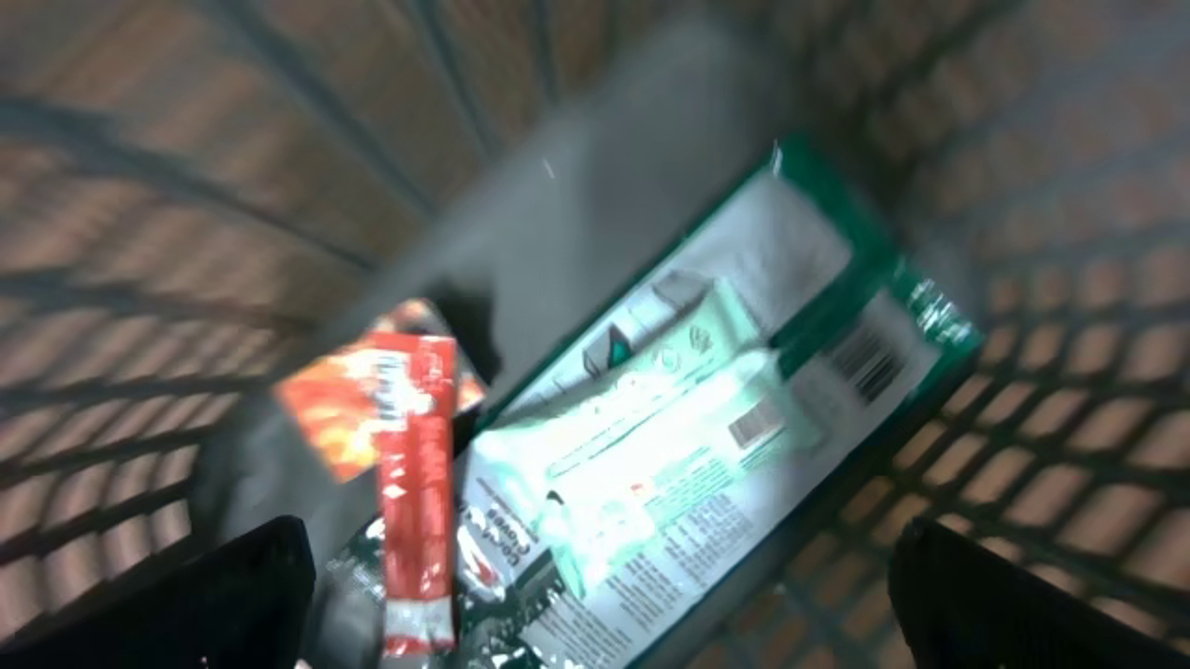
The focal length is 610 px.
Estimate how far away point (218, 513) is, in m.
0.276
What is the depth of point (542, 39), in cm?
21.5
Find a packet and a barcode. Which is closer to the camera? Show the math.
Packet: at (411, 359), depth ~ 24.9 cm
Barcode: at (865, 359), depth ~ 29.2 cm
Compare the depths: 24.9 < 29.2
Closer to the camera: packet
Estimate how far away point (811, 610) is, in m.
0.254
